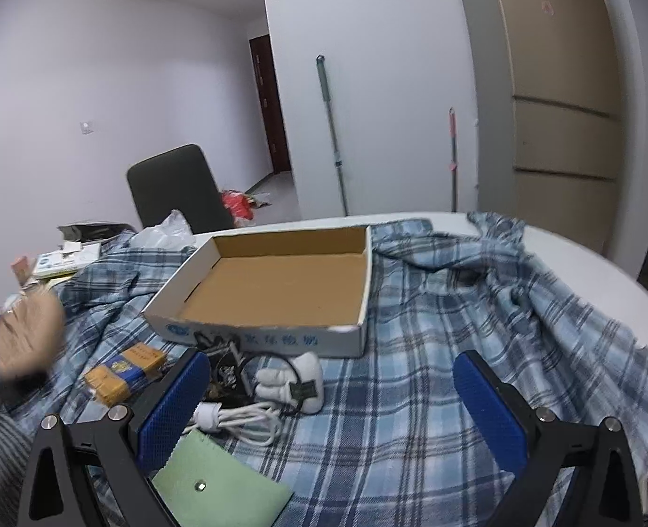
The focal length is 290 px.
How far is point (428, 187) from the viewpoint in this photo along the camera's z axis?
1.36 meters

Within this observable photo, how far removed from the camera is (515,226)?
389 mm

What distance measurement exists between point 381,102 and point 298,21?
1.956 feet

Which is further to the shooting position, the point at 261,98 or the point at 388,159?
the point at 261,98

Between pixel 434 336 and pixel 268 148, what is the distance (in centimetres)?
433.2

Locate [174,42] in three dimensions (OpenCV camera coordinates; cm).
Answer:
(-144.0, -212.3, 188.5)

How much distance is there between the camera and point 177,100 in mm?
2117

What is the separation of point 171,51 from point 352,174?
88.51 inches

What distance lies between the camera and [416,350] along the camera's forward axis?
0.24 meters

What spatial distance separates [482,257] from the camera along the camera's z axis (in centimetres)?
27.3

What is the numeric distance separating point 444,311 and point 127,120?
2361 millimetres

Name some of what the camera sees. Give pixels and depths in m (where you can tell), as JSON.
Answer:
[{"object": "green pouch", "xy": [217, 504], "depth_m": 0.133}, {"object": "blue plaid cloth", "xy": [425, 424], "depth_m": 0.177}, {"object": "beige cabinet", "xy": [561, 94]}, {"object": "white cable", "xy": [241, 419]}, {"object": "dark chair", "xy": [175, 189], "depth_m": 1.034}, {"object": "open cardboard box", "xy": [364, 283]}]

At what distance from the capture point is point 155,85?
1812 mm

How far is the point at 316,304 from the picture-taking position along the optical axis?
0.32m

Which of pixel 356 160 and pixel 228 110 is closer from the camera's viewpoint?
pixel 356 160

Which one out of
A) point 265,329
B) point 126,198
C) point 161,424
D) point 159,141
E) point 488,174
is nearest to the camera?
point 161,424

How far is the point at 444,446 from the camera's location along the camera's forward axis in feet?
0.53

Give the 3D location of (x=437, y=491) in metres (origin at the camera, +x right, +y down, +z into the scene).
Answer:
(0.072, 0.145, 0.131)
